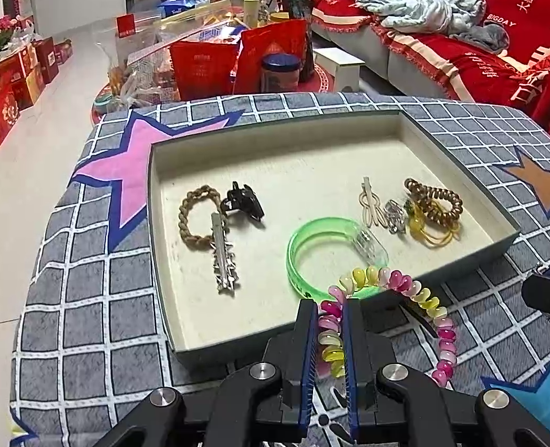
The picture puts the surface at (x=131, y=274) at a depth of 9.3 inches.
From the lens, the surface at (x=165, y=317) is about 7.0 inches away.
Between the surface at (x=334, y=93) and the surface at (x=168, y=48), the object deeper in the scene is the surface at (x=168, y=48).
